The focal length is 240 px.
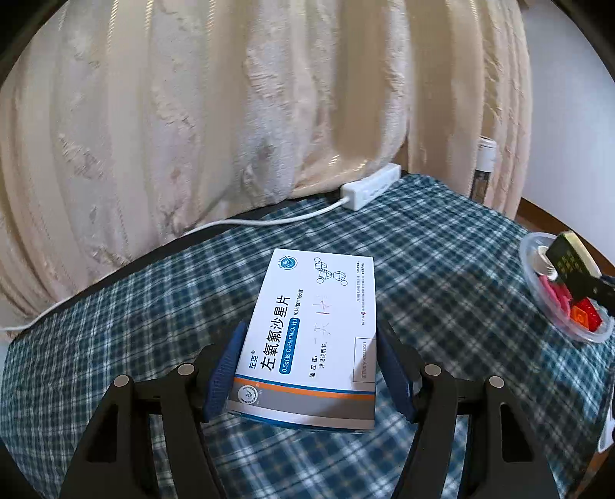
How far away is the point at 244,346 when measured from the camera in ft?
0.332

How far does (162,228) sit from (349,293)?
1.222 ft

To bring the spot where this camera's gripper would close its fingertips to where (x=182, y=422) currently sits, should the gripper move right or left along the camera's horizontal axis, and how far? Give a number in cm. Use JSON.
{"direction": "left", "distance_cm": 3.5}

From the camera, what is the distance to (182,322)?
24.8cm

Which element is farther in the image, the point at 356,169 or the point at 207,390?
the point at 356,169

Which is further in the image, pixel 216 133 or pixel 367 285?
pixel 216 133

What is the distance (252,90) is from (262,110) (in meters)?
0.033

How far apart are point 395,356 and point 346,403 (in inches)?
1.11

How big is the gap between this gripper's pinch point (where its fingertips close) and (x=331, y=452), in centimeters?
11.3

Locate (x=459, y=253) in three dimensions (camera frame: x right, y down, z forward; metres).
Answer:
(0.216, -0.010, 0.290)

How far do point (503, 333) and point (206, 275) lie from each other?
38.1 cm

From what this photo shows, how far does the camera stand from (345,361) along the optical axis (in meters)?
0.097

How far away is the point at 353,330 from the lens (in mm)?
108

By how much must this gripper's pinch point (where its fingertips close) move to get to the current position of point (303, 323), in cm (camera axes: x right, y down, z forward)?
(-0.2, -0.5, -2.0)

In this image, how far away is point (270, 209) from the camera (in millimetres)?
427

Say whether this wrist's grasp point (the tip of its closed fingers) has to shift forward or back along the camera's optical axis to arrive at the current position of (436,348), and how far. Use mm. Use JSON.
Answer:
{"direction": "forward", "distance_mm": 62}

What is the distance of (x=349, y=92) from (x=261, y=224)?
30.6 centimetres

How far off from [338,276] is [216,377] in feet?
0.270

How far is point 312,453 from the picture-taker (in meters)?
0.135

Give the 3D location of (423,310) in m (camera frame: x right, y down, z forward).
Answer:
(0.123, 0.054, 0.229)

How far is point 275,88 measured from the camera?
0.833 ft

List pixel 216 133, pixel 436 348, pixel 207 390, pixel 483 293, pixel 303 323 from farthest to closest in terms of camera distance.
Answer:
pixel 216 133 → pixel 483 293 → pixel 436 348 → pixel 303 323 → pixel 207 390

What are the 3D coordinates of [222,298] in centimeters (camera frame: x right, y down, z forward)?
(-10.5, 4.6, 27.5)

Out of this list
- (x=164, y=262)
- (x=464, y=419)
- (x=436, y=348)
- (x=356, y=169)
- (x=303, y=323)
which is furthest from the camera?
(x=356, y=169)

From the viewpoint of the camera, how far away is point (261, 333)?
4.18 inches

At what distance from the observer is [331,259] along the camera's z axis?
0.138 m

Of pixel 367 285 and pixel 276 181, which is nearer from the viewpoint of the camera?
pixel 367 285
